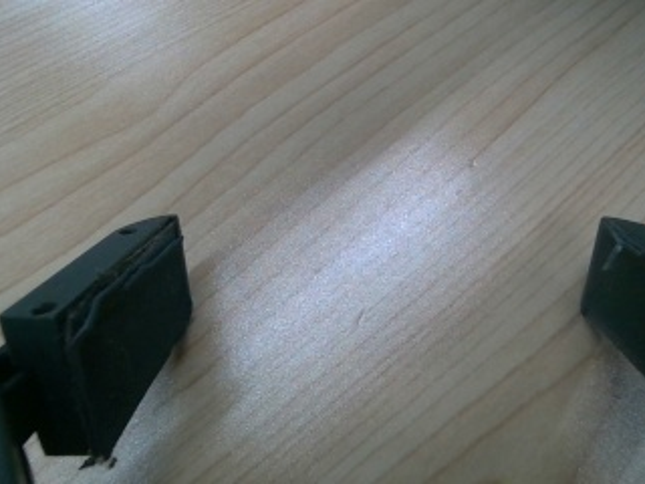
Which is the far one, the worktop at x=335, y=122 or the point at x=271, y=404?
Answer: worktop at x=335, y=122
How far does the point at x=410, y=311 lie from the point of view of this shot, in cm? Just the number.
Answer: 10
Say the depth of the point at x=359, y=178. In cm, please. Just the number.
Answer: 11
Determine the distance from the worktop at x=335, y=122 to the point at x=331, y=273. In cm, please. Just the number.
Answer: 4
